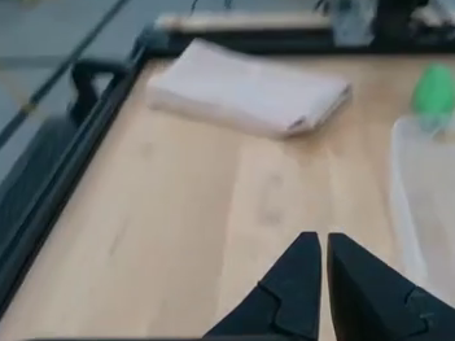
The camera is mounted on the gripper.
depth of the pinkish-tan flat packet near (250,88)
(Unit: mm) 525
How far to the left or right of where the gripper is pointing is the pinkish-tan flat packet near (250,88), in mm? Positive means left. +58
